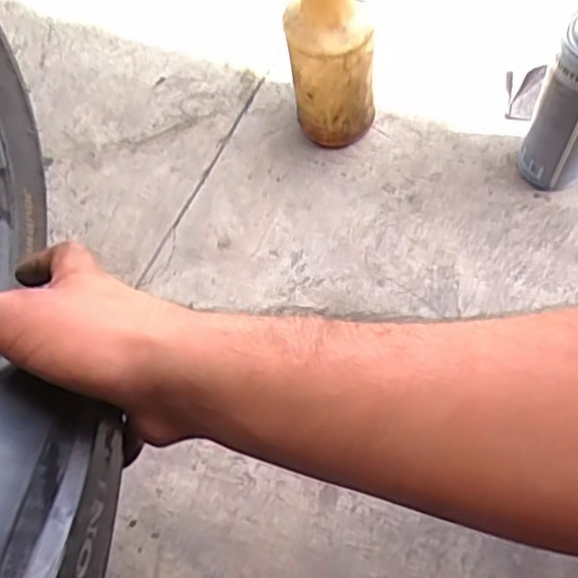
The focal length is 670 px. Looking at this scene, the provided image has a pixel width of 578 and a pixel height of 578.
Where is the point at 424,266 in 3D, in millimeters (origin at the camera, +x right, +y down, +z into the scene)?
(133, -23, 650)

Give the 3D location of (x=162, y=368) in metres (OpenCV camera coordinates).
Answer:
(-0.050, 0.031, 0.276)

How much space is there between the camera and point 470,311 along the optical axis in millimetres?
635

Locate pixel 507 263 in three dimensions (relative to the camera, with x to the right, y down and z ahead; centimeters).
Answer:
(21.1, -2.5, 64.1)

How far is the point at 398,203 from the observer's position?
2.224ft

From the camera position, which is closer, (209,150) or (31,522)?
(31,522)

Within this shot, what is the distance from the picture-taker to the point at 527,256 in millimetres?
641

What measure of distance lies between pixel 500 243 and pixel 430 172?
10.4cm

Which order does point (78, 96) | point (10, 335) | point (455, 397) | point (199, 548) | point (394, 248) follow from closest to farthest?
1. point (455, 397)
2. point (10, 335)
3. point (199, 548)
4. point (394, 248)
5. point (78, 96)

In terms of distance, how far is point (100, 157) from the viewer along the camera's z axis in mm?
725

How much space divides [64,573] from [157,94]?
0.563 m

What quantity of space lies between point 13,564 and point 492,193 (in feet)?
1.762

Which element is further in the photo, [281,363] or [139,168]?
[139,168]

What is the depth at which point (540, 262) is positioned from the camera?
0.638m

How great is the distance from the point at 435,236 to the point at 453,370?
42.4 centimetres

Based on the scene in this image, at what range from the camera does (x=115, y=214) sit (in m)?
0.700

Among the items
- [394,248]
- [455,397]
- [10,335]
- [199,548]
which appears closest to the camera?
[455,397]

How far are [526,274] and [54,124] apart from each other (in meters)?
0.528

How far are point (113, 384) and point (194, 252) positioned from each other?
0.404 meters

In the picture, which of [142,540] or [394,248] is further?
[394,248]

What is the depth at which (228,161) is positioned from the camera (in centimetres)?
71.1

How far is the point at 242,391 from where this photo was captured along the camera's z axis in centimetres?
27.0

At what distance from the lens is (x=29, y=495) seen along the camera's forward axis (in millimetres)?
294
